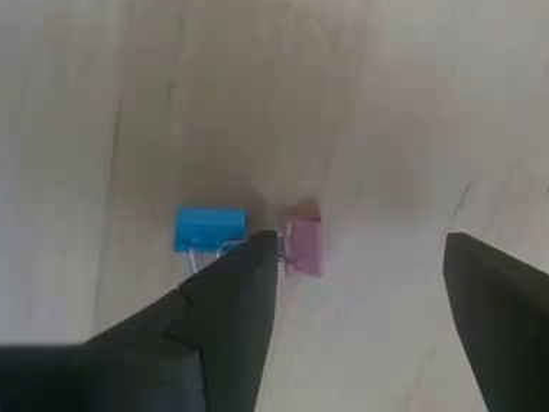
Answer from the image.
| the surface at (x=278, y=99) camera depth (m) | 0.096 |
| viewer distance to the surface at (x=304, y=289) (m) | 0.119 |
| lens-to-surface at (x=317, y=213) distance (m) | 0.109 |
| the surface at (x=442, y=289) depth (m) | 0.125 |
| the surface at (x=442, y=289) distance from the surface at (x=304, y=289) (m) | 0.039 |
